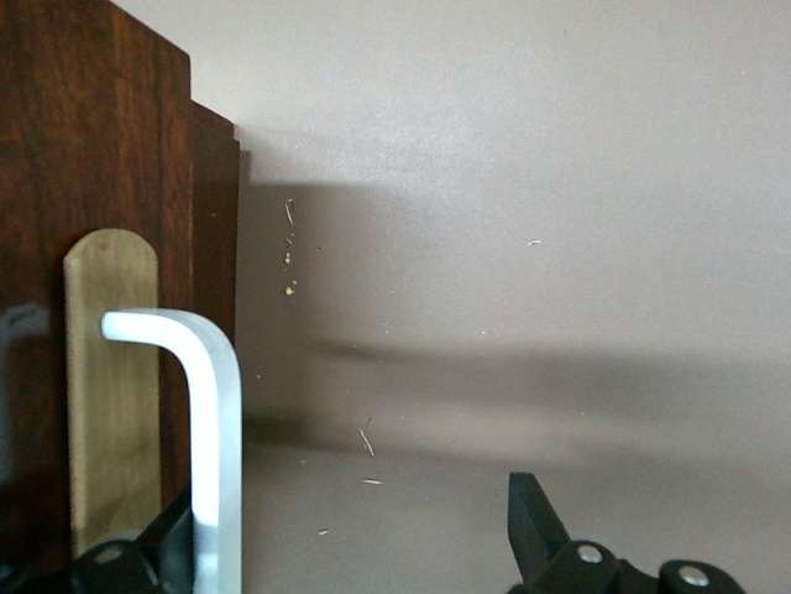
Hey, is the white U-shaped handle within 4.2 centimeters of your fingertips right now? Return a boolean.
false
